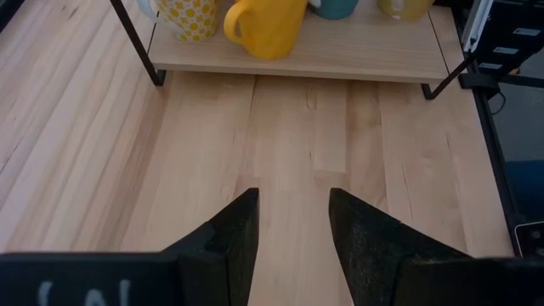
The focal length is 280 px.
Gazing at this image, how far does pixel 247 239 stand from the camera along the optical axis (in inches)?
3.03

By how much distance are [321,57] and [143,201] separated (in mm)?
292

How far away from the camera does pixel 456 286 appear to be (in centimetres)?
4.5

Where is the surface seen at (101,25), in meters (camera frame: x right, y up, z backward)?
(-0.272, 0.205, -0.430)

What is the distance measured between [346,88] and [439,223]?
8.64 inches

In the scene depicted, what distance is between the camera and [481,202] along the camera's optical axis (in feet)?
1.143

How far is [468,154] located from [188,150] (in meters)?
0.379

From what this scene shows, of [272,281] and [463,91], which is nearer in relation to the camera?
[272,281]

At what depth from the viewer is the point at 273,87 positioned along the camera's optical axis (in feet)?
1.316

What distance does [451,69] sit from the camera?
1.435 feet

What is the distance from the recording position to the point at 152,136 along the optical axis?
1.164 ft

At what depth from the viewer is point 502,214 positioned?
0.343m

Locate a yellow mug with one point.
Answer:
(264, 25)

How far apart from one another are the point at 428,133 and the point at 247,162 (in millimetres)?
259

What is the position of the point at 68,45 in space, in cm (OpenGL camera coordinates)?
(-30.9, 16.6, -40.9)

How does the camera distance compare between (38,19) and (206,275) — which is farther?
(38,19)

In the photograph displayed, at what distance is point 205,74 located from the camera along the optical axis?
1.322 ft

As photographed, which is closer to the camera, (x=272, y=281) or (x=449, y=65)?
(x=272, y=281)
